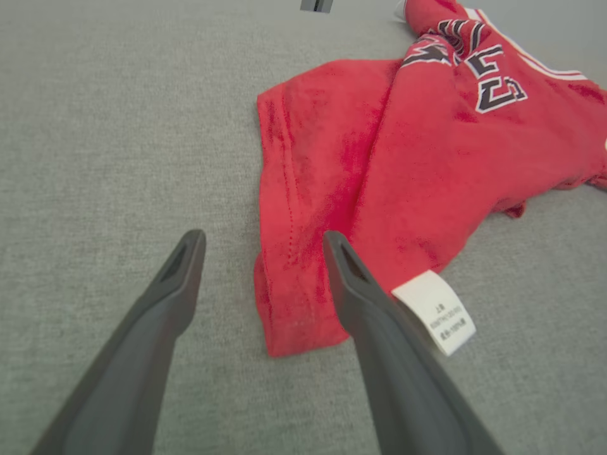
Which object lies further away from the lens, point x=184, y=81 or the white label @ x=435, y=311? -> point x=184, y=81
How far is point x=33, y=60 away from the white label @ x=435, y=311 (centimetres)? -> 28.2 cm
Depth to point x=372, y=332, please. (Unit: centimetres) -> 7.2 cm
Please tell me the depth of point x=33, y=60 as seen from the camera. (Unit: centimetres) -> 18.2 cm
